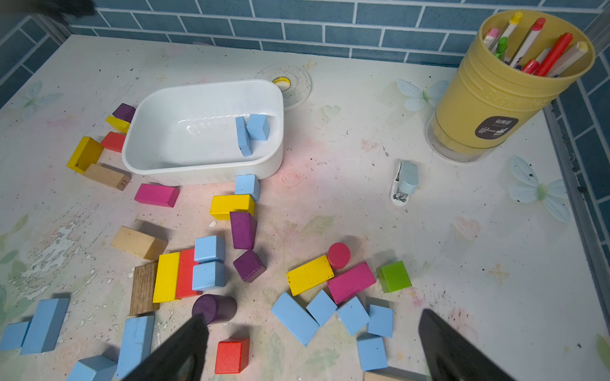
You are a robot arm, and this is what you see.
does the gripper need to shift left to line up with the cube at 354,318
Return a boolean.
false
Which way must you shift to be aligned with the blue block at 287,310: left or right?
Relative to the gripper, the blue block at 287,310 is on the left.
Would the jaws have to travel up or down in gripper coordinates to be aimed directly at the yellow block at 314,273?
In the end effector's frame, pointing straight at the yellow block at 314,273 requires the gripper to move down.
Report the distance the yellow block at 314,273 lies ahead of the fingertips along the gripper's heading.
The forward distance from the fingertips along the gripper's pointing direction to the yellow block at 314,273 is 15.5 cm.
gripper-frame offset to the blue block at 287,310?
The TCP reaches the blue block at 287,310 after a tool-frame translation of 2.9 cm to the left, 15.5 cm down and 12.3 cm forward.
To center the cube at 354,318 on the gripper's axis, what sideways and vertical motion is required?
The alignment correction needed for the cube at 354,318 in the gripper's own frame is 5.4 cm to the right and 14.6 cm down.
